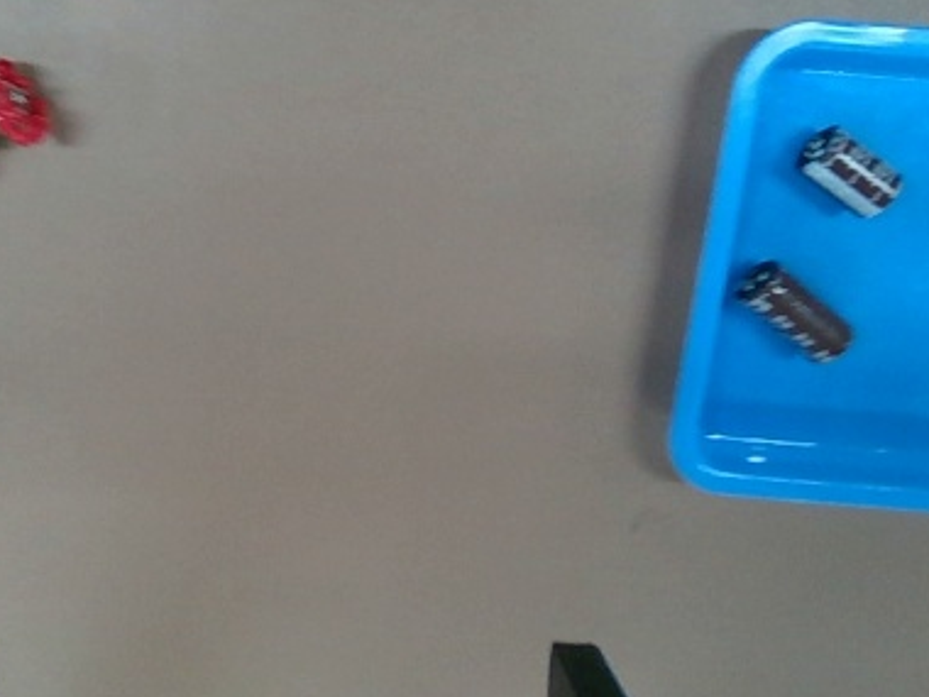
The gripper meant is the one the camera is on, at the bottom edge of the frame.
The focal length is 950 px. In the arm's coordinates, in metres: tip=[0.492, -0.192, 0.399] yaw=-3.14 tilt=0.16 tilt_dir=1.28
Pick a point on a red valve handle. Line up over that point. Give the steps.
Red valve handle: at (8, 94)
Going straight down, the gripper lands at: (342, 276)
Gap right in the picture ≈ -0.174 m
Gap up in the picture ≈ 0.107 m
Picture right, in the arm's axes = (cos(yaw), sin(yaw)) = (cos(-3.14), sin(-3.14)) = (-1.000, -0.002)
Picture up, in the arm's axes = (-sin(yaw), cos(yaw)) = (0.002, -1.000)
Move = gap right × picture right + gap up × picture up = -0.174 × (-1.000, -0.002) + 0.107 × (0.002, -1.000) = (0.174, -0.107) m
Target = tip + move = (0.492, -0.192) + (0.174, -0.107) = (0.666, -0.299) m
Length of the move = √(0.174² + (-0.107)²) = 0.204 m
Lined up to begin with (within 0.02 m)? 0.204 ≥ 0.02, so no
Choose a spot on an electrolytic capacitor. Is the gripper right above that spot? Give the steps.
Electrolytic capacitor: at (768, 289)
Going straight down, the gripper lands at: (342, 276)
Gap right in the picture ≈ 0.235 m
Gap up in the picture ≈ -0.003 m
Picture right, in the arm's axes = (cos(yaw), sin(yaw)) = (cos(-3.14), sin(-3.14)) = (-1.000, -0.002)
Picture up, in the arm's axes = (-sin(yaw), cos(yaw)) = (0.002, -1.000)
Move = gap right × picture right + gap up × picture up = 0.235 × (-1.000, -0.002) + (-0.003) × (0.002, -1.000) = (-0.235, 0.003) m
Target = tip + move = (0.492, -0.192) + (-0.235, 0.003) = (0.257, -0.189) m
Length of the move = √((-0.235)² + 0.003²) = 0.235 m
Lined up (within 0.02 m)? 0.235 ≥ 0.02, so no
